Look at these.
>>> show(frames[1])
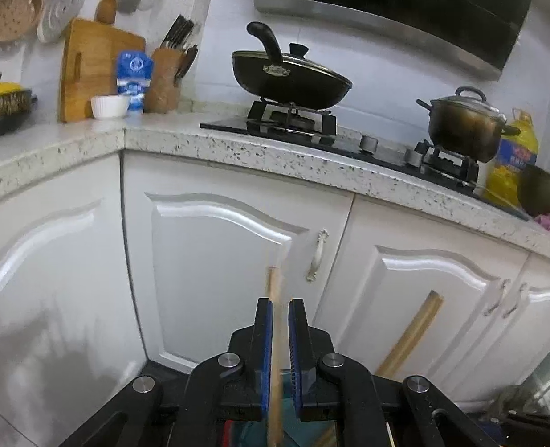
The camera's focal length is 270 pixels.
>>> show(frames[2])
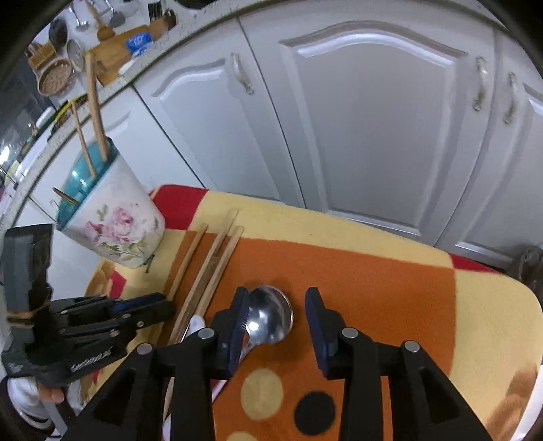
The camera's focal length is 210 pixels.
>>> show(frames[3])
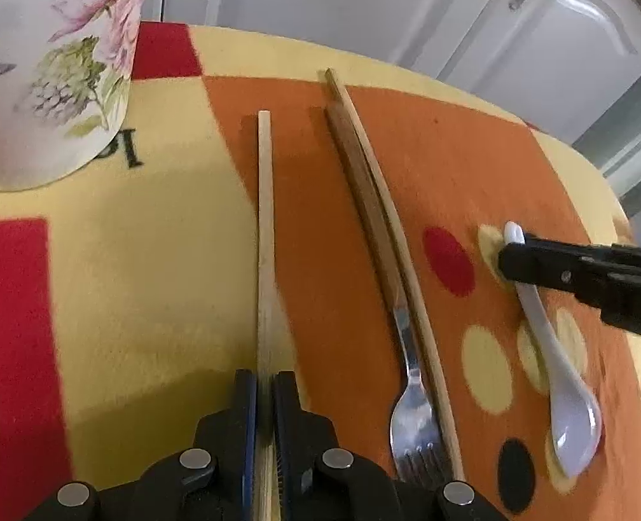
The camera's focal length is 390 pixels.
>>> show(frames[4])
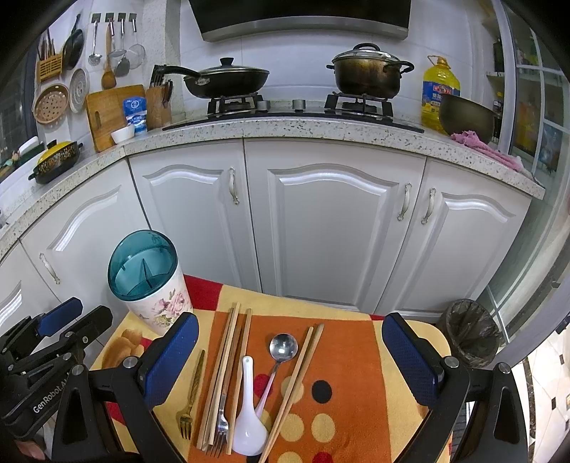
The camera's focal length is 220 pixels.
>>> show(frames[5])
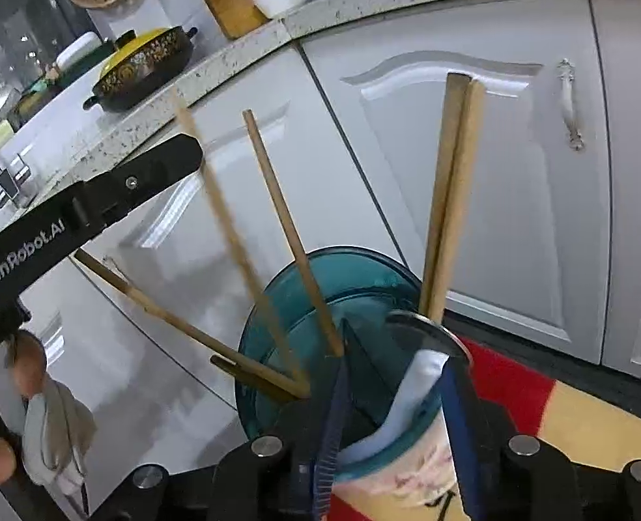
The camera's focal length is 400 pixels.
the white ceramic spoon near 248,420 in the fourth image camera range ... 8 inches
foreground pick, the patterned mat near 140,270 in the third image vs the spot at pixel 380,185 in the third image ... the patterned mat near 140,270 in the third image
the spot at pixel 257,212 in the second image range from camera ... 8 inches
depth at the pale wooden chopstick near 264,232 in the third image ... 6 inches
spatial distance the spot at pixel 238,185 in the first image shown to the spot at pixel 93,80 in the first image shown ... 21 inches
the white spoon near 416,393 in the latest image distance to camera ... 6 inches
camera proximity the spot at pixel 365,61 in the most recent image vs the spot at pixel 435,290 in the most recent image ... the spot at pixel 435,290 in the most recent image
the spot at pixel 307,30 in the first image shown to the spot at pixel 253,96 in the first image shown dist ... 13 inches
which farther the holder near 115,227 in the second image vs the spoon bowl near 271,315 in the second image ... the holder
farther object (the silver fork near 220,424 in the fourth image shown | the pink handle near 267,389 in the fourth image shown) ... the pink handle
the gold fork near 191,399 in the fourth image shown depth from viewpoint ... 9 inches
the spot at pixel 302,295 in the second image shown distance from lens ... 6 inches
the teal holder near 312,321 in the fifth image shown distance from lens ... 10 inches
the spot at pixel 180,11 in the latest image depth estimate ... 33 inches
